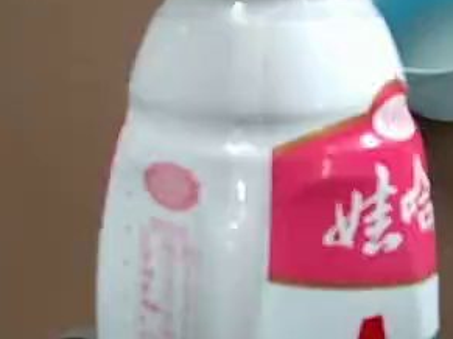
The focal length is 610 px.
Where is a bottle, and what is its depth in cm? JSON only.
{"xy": [270, 234], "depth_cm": 8.4}
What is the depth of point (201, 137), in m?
0.087
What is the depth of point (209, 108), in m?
0.087
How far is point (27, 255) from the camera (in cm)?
31.5
